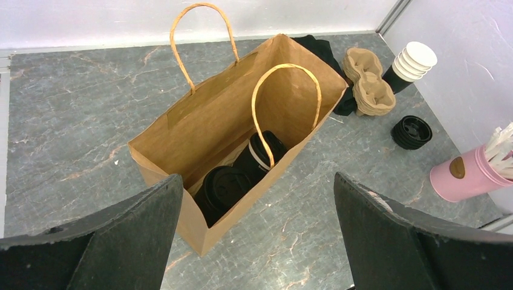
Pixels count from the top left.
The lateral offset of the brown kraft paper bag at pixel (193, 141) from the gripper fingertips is 9.8 cm left.
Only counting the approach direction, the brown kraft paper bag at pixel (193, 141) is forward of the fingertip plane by 17.5 cm.
